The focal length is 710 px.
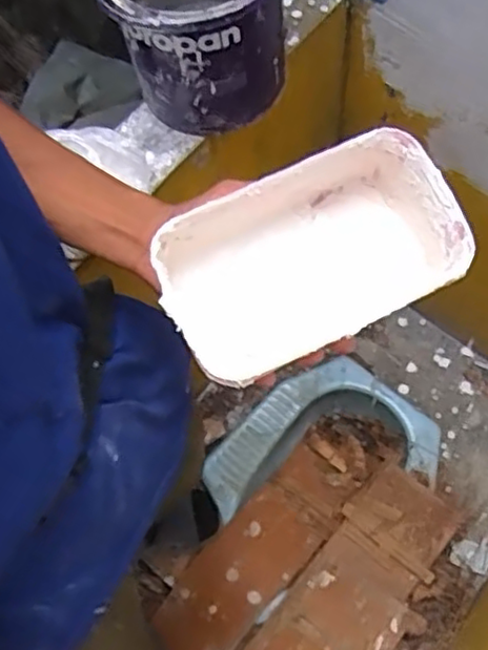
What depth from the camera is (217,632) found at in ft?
4.217

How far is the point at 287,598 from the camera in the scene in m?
1.280

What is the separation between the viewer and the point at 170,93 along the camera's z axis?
29.70 inches

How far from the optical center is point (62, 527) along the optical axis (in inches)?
21.11

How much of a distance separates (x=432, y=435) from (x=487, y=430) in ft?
0.367

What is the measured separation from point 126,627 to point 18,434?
361mm

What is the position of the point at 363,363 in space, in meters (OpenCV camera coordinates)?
(0.241, 0.078, 1.440)

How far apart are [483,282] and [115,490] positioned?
837mm

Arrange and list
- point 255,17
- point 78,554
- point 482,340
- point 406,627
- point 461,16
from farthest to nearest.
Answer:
point 482,340
point 406,627
point 461,16
point 255,17
point 78,554

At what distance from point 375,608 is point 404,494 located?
20.0cm

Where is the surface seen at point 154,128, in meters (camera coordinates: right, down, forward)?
(-0.106, -0.232, 0.825)

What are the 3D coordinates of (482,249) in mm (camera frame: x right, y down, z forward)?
(388, -123, 1143)

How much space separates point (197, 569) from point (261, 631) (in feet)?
0.498

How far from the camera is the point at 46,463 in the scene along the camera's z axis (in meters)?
0.480

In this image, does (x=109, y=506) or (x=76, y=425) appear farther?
(x=109, y=506)

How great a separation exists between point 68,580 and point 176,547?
78.5 centimetres

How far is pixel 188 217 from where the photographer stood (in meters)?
0.430

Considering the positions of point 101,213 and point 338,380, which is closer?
point 101,213

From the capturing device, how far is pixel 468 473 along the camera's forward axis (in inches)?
53.73

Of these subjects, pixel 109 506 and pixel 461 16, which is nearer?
pixel 109 506

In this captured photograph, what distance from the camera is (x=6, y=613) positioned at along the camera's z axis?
0.500 m

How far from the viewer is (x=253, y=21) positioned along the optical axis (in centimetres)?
67.2

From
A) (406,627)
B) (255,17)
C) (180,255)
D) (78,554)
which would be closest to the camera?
(180,255)
